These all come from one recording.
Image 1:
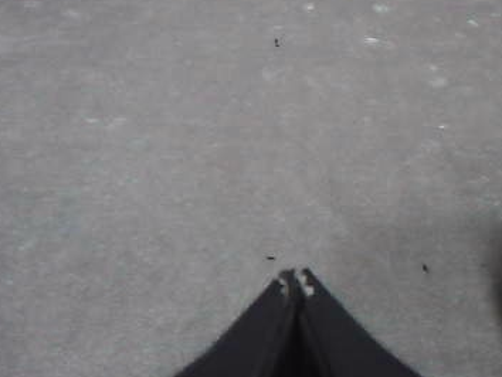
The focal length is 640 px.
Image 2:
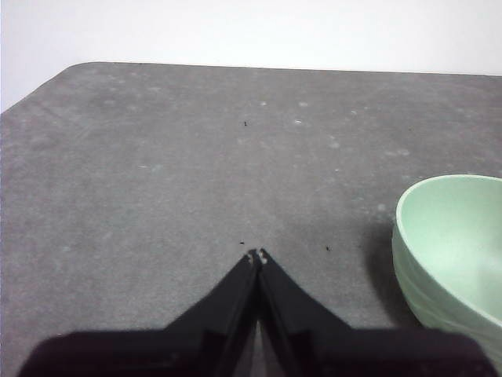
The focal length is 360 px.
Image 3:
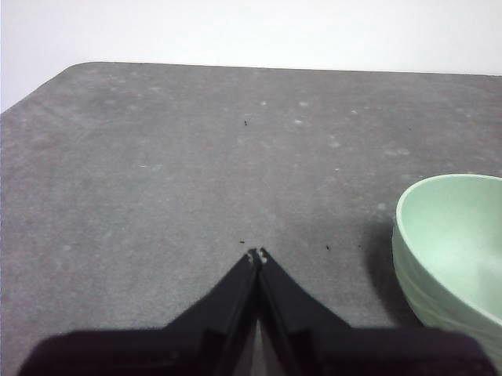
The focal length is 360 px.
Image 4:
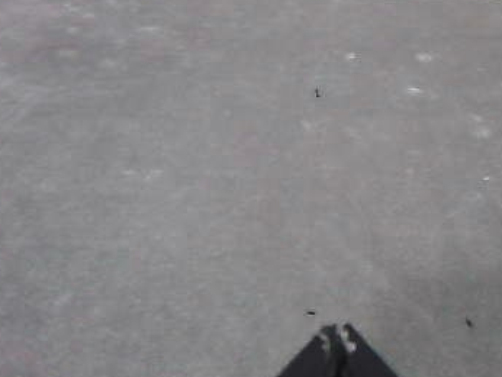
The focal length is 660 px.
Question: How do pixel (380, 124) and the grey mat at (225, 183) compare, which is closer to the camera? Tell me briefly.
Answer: It's the grey mat at (225, 183).

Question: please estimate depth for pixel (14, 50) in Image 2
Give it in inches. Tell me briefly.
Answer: Looks like 27.6 inches.

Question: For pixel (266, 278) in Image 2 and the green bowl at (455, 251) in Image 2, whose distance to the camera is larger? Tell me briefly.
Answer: The green bowl at (455, 251) in Image 2, it's more distant.

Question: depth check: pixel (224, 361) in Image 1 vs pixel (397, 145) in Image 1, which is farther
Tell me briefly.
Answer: The farther one is pixel (397, 145) in Image 1.

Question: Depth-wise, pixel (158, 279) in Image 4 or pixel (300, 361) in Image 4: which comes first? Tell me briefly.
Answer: Pixel (300, 361) in Image 4 is nearer the lens.

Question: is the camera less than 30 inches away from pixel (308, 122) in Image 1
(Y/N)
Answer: Y

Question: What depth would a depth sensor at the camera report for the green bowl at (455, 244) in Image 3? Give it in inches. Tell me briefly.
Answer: The depth is 11.1 inches.

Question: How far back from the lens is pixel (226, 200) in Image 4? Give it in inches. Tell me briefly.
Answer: Roughly 15.3 inches.

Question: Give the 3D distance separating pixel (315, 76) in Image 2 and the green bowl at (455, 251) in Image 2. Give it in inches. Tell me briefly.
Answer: About 20.8 inches apart.

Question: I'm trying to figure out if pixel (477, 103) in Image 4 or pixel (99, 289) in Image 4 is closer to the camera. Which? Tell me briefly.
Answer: Pixel (99, 289) in Image 4, I think.

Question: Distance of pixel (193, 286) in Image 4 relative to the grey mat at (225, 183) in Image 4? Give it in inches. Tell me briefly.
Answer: approx 3.8 inches

